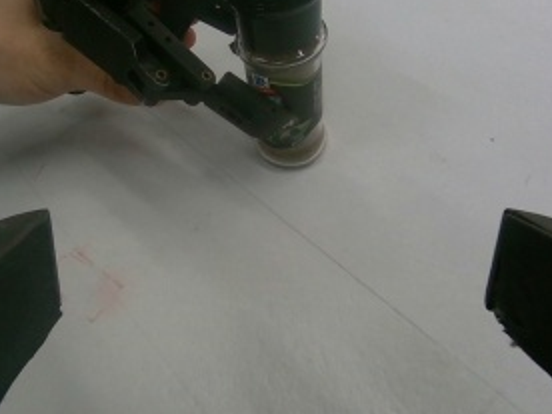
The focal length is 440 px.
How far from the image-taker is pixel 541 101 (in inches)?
10.42

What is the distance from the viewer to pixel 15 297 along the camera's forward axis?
0.068m

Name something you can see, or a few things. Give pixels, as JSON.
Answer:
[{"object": "small glass jar", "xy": [291, 69]}]

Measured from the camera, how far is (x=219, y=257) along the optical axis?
22.5cm

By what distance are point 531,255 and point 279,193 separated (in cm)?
16.5

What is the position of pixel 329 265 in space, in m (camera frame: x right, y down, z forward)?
(0.025, 0.028, 0.219)

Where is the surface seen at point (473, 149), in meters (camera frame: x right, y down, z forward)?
(0.108, -0.032, 0.251)

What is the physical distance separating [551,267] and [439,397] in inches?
4.80

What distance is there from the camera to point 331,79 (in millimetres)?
291

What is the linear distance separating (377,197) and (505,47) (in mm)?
145

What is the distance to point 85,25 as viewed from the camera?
174 millimetres

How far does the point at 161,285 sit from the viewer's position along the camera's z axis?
0.219m

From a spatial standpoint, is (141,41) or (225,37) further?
(225,37)

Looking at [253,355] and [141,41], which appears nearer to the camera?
[141,41]

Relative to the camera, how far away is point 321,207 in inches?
9.35

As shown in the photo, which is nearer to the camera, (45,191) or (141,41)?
(141,41)

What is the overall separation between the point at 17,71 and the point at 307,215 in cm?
16.4

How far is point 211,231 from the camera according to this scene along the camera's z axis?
234 millimetres
